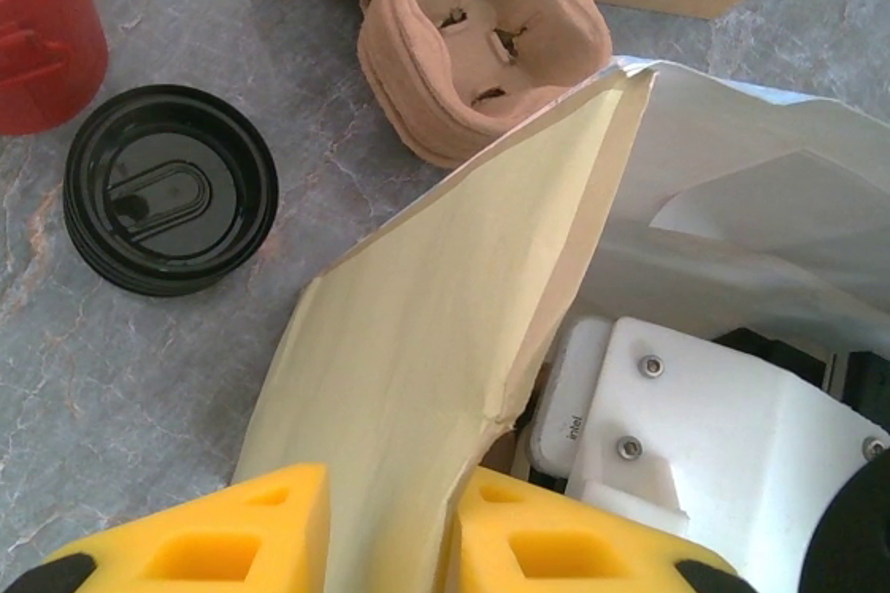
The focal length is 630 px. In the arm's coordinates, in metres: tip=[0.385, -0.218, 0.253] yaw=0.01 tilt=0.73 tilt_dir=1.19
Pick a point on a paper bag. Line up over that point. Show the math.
Paper bag: at (411, 349)
Spot straight below the gripper: (382, 490)
Offset right in the picture: about 0.009 m
Offset up in the picture: about 0.022 m
Picture right, in the arm's axes = (cos(yaw), sin(yaw)) = (cos(0.01), sin(0.01)) = (1.000, 0.010)
Picture up, in the arm's axes = (-sin(yaw), cos(yaw)) = (-0.010, 1.000)
Move = offset right * picture right + offset up * picture up = 0.009 * (1.000, 0.010) + 0.022 * (-0.010, 1.000) = (0.009, 0.022) m
Goal = tip + move = (0.385, -0.218) + (0.009, 0.022) = (0.394, -0.196) m
Distance to move = sqrt(0.009^2 + 0.022^2) = 0.024 m
Lined up before moving (within 0.02 m)? 0.024 >= 0.02, so no
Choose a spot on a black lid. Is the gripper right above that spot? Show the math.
Black lid: at (168, 170)
Spot straight below the gripper: (382, 490)
Offset right in the picture: about -0.039 m
Offset up in the picture: about 0.115 m
Picture right, in the arm's axes = (cos(yaw), sin(yaw)) = (cos(0.01), sin(0.01)) = (1.000, 0.010)
Picture up, in the arm's axes = (-sin(yaw), cos(yaw)) = (-0.010, 1.000)
Move = offset right * picture right + offset up * picture up = -0.039 * (1.000, 0.010) + 0.115 * (-0.010, 1.000) = (-0.040, 0.115) m
Goal = tip + move = (0.385, -0.218) + (-0.040, 0.115) = (0.345, -0.103) m
Distance to move = sqrt((-0.040)^2 + 0.115^2) = 0.122 m
Lined up (within 0.02 m)? 0.122 >= 0.02, so no
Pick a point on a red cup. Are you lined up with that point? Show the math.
Red cup: at (10, 64)
Spot straight below the gripper: (382, 490)
Offset right in the picture: about -0.100 m
Offset up in the picture: about 0.142 m
Picture right, in the arm's axes = (cos(yaw), sin(yaw)) = (cos(0.01), sin(0.01)) = (1.000, 0.010)
Picture up, in the arm's axes = (-sin(yaw), cos(yaw)) = (-0.010, 1.000)
Move = offset right * picture right + offset up * picture up = -0.100 * (1.000, 0.010) + 0.142 * (-0.010, 1.000) = (-0.101, 0.141) m
Goal = tip + move = (0.385, -0.218) + (-0.101, 0.141) = (0.284, -0.077) m
Distance to move = sqrt((-0.101)^2 + 0.141^2) = 0.173 m
Lined up (within 0.02 m)? 0.173 >= 0.02, so no
